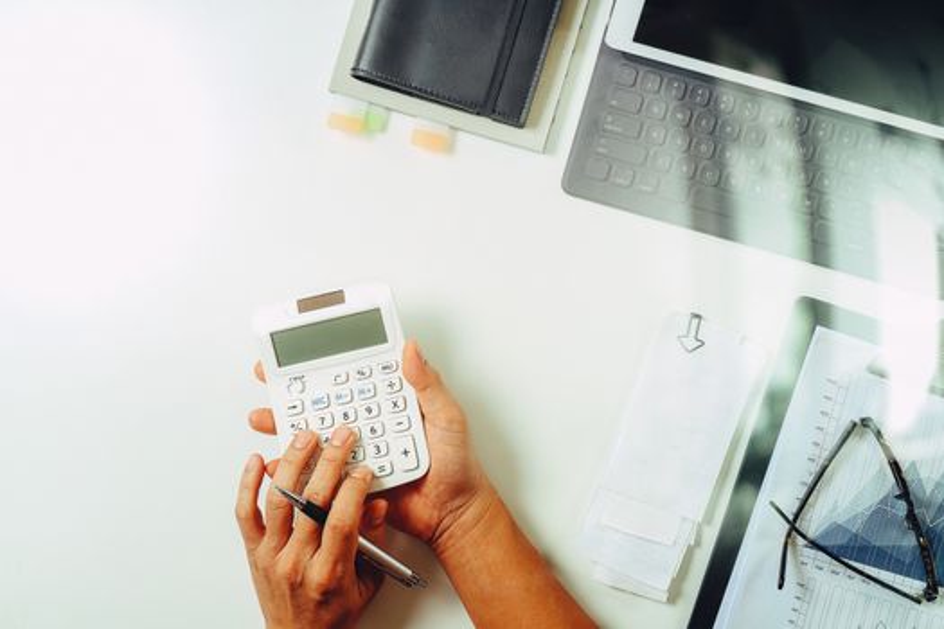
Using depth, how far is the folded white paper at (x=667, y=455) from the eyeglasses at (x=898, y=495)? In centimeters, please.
It's about 16.9 centimeters.
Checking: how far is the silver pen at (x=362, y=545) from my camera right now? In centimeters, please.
It's roughly 95.5 centimeters from the lens.
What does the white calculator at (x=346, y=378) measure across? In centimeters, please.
Approximately 11.0 centimeters.
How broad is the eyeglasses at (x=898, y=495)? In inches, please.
Approximately 5.0 inches.
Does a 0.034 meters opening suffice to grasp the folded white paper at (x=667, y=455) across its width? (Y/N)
N
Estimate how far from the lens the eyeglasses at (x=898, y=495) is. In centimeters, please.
97.0 centimeters, roughly.
